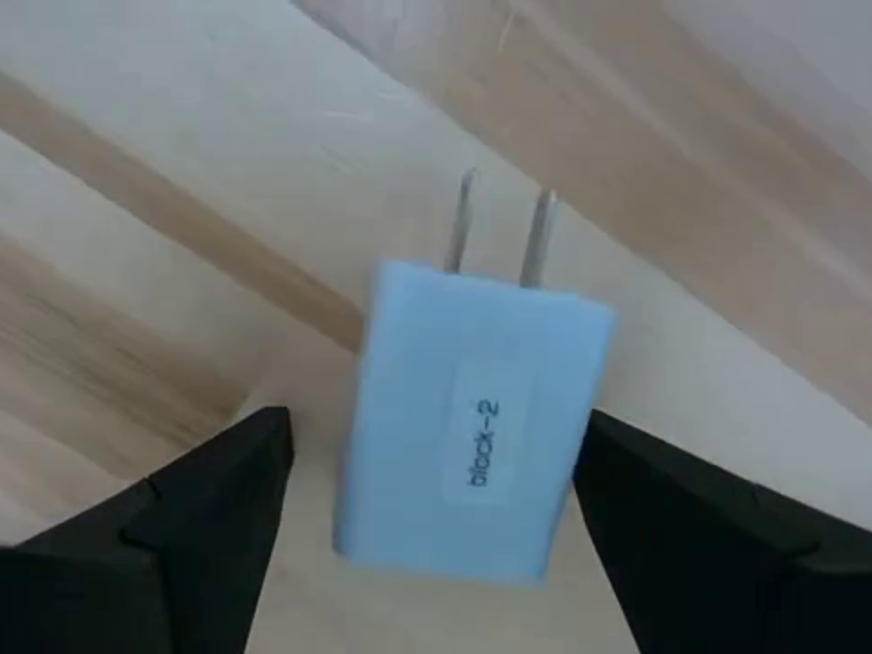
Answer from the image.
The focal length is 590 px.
Q: Give the horizontal offset in the image from the fingertips to the white charger.
A: right: 0.2 in
Q: Gripper frame: the white charger's up/down offset from the tool axis?
A: up: 1.0 in
Q: How far off is the white charger from whoever took this picture?
A: 3.3 in
